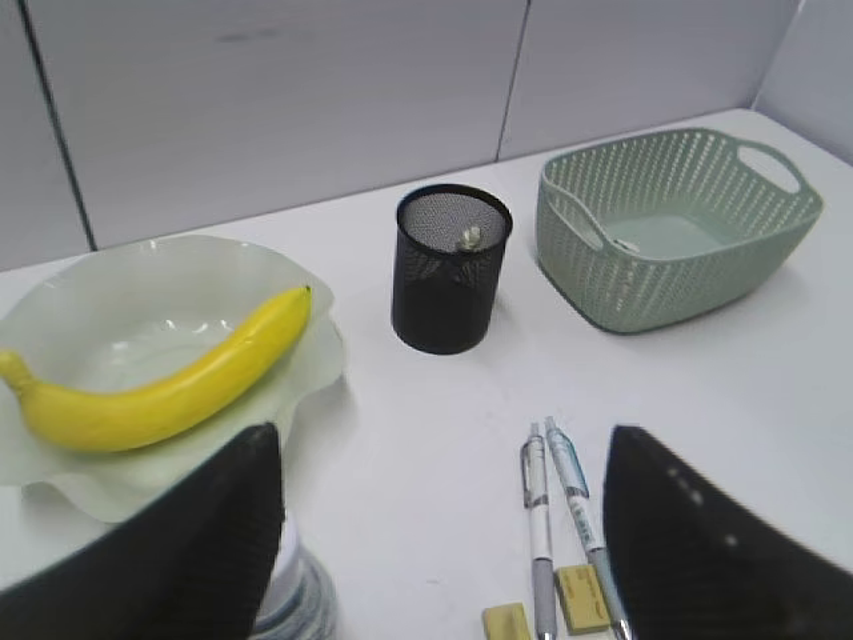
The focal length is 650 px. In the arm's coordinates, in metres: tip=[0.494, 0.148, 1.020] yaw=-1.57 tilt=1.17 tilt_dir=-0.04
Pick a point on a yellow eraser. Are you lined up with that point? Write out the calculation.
Yellow eraser: pixel (584, 610)
Spot straight below the gripper: below the image
Offset right in the image ≈ 0.104 m
Offset up in the image ≈ 0.072 m
Image right, in the arm's axes = (cos(yaw), sin(yaw)) = (cos(-1.57), sin(-1.57)) = (0.001, -1.000)
Image up, in the arm's axes = (-sin(yaw), cos(yaw)) = (1.000, 0.001)
Move = offset right × image right + offset up × image up = 0.104 × (0.001, -1.000) + 0.072 × (1.000, 0.001) = (0.072, -0.104) m
New position = tip + move = (0.494, 0.148) + (0.072, -0.104) = (0.566, 0.044) m
Distance to move = √(0.072² + (-0.104)²) = 0.126 m
Lined up (within 0.02 m)? 0.126 ≥ 0.02, so no
